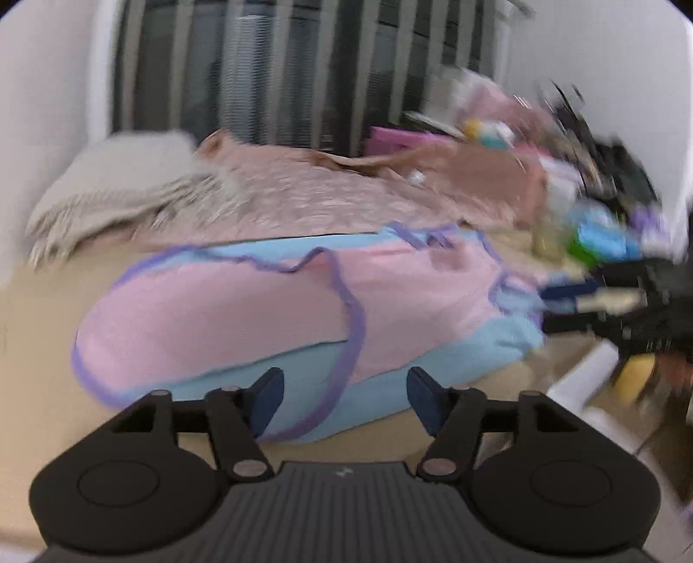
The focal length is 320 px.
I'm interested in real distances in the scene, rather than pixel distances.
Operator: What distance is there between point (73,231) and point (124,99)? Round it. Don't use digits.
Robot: twenty inches
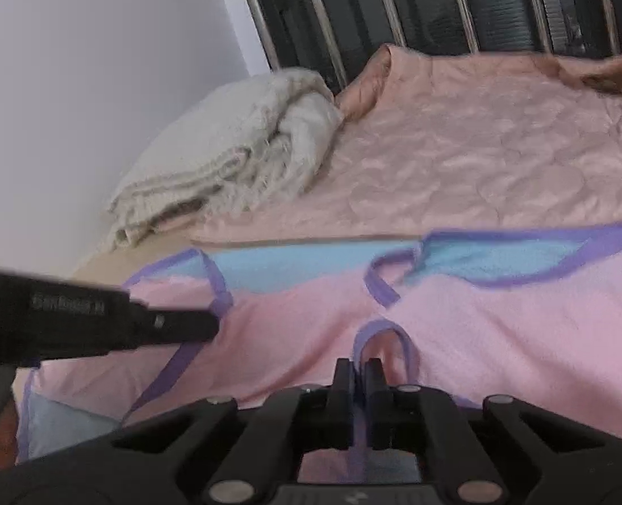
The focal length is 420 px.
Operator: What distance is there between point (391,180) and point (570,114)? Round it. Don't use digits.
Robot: ten inches
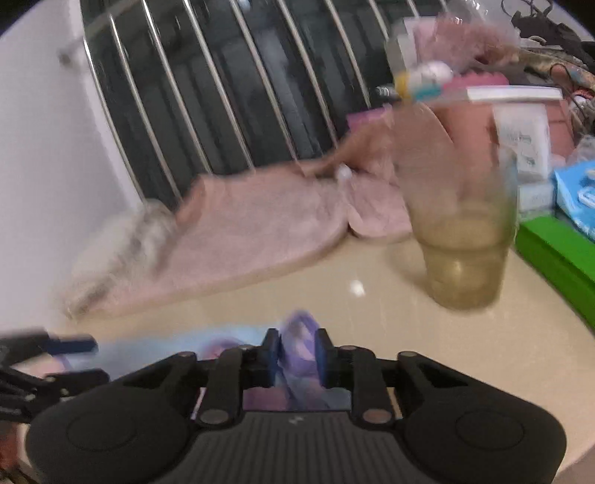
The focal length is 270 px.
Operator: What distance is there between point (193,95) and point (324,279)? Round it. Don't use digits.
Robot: thirty-one inches
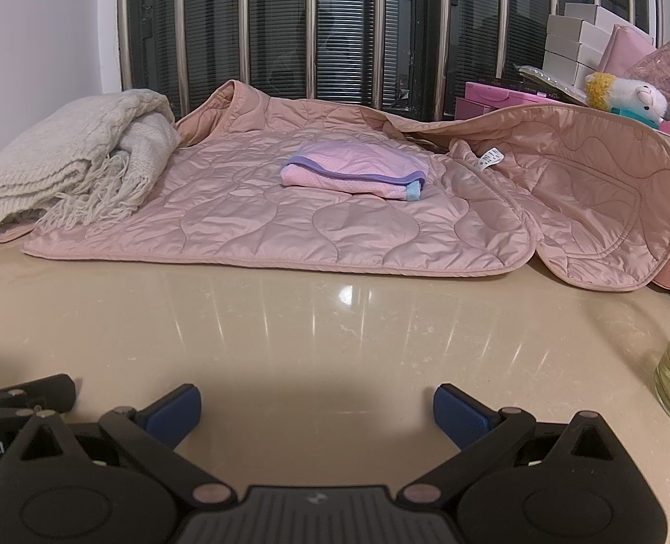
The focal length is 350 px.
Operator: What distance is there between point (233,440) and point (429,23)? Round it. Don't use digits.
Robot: thirty-two inches
